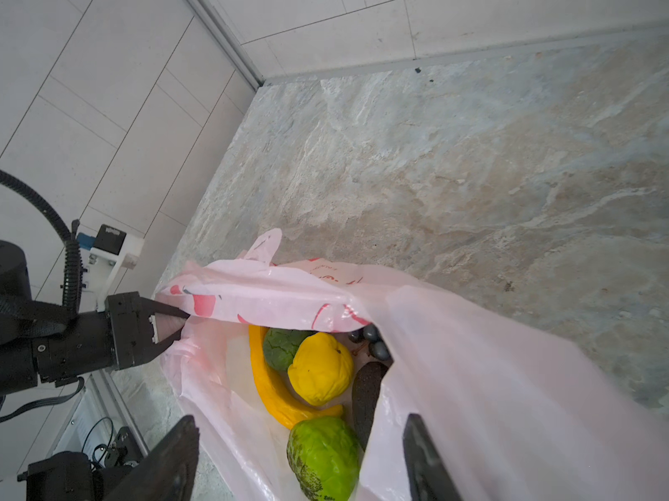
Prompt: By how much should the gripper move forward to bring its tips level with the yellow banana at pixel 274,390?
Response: 16.7 centimeters more.

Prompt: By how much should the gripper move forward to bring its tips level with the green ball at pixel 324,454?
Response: 8.4 centimeters more.

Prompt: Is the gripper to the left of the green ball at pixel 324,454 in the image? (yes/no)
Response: yes

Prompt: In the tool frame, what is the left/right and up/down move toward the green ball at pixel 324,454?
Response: Shift 2.6 centimeters right and 14.9 centimeters down.

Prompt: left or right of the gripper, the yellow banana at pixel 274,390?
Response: Left, as far as I can tell.

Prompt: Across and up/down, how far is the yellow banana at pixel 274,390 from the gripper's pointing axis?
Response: It's 2.2 centimeters left and 17.2 centimeters down.

